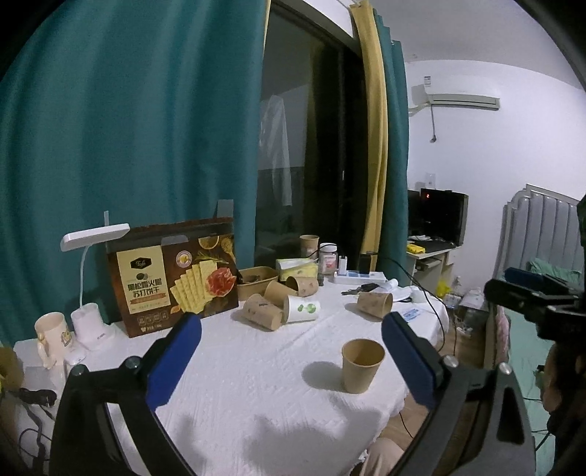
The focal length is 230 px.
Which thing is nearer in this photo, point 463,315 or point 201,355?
point 201,355

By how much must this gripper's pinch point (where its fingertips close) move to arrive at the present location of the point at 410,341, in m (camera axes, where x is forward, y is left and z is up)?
(-0.050, -0.051, -0.005)

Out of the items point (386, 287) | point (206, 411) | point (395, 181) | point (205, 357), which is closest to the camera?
point (206, 411)

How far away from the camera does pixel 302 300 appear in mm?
552

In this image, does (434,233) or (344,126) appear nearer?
(344,126)

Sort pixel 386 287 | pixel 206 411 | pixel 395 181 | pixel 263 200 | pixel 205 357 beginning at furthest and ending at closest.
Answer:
pixel 263 200, pixel 395 181, pixel 386 287, pixel 205 357, pixel 206 411

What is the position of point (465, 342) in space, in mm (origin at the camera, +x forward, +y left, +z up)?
(1338, -1477, -794)

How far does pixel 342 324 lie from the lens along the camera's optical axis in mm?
545

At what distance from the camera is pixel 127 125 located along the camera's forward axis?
0.391m

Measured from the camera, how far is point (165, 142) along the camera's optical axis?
19.34 inches

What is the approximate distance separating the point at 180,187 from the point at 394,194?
1076 mm

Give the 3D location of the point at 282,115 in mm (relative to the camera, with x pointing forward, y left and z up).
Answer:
(1462, 60, 986)

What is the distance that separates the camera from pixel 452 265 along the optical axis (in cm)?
163.8

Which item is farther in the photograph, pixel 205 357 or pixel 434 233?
pixel 434 233

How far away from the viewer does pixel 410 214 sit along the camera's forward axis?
5.213 feet

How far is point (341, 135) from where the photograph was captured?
1.222 meters

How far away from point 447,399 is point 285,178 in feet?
5.355

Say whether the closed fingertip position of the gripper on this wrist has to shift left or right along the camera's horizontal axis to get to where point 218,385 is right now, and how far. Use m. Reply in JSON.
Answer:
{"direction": "left", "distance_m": 0.129}

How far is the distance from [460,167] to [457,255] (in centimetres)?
84.0

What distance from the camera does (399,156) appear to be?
1.094m

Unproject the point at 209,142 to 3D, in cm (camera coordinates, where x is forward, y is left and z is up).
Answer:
(56.7, 23.3, 30.4)

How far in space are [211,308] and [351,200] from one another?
3.437ft

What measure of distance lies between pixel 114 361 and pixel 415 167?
8.375 feet

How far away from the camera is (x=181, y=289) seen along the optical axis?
0.501 m

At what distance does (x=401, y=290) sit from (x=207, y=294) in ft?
1.965

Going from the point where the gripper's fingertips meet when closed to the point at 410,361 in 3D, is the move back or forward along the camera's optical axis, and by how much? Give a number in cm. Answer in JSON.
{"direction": "back", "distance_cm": 5.5}

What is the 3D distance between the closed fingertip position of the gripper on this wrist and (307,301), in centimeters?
43.8
